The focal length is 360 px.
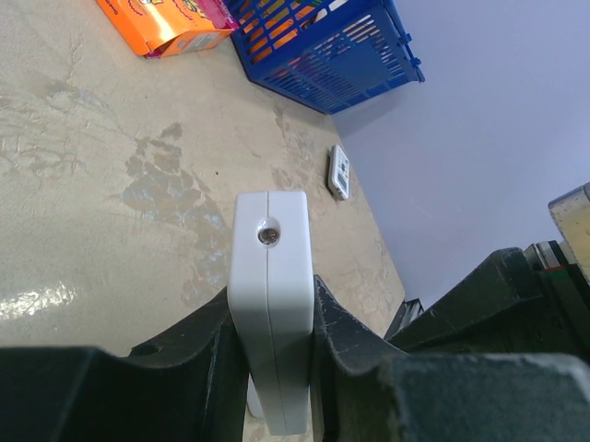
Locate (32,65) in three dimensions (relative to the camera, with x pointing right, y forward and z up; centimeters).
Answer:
(-17.3, 22.9, 10.2)

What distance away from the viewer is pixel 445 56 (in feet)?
2.423

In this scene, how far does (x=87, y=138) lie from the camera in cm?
24.4

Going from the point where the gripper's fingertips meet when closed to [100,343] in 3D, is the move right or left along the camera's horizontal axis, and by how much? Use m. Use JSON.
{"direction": "left", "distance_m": 0.105}

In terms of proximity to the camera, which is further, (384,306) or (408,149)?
(408,149)

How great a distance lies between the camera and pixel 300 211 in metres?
0.094

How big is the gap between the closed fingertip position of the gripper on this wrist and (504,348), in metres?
0.106

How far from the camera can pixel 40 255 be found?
0.191 m

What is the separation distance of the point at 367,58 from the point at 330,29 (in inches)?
5.11

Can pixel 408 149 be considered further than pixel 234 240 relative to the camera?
Yes

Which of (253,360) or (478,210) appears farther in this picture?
(478,210)

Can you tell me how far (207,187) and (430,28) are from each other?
66.0cm

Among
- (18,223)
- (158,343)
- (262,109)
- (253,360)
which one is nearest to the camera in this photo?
(158,343)

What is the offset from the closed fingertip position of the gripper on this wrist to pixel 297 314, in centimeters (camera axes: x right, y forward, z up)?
(0.7, -6.2, 0.3)

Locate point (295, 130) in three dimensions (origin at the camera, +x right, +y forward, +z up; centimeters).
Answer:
(-0.9, 59.2, 15.4)

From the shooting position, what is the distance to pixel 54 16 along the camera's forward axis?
26.0 centimetres

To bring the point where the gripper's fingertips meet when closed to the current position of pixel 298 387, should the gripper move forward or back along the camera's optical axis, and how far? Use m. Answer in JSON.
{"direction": "back", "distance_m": 0.026}

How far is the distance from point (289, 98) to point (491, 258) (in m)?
0.543

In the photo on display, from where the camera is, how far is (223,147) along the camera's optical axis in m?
0.385

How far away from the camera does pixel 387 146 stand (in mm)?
809

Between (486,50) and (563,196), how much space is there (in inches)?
30.00

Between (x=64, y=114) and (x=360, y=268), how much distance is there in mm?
479

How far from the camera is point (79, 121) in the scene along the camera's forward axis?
0.244 meters

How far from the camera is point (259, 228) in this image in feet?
0.300

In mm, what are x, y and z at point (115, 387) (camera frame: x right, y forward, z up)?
(-20, 39, -18)

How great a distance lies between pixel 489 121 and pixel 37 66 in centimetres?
74.3

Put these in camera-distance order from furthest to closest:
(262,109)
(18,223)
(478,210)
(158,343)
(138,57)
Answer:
1. (478,210)
2. (262,109)
3. (138,57)
4. (18,223)
5. (158,343)
